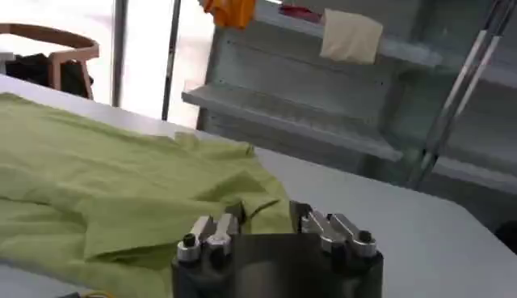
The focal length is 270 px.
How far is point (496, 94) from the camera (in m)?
1.227
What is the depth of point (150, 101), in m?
1.745
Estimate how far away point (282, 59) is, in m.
1.323
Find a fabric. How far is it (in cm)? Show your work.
Pixel: (352, 33)
Edges: (324, 33), (378, 42)
Apparent size = sqrt((378 - 324)**2 + (42 - 33)**2) = 55 px
True size ~ 18.9 cm
Depth = focal length * true size / apparent size = 270 * 18.9 / 55 = 92.8 cm
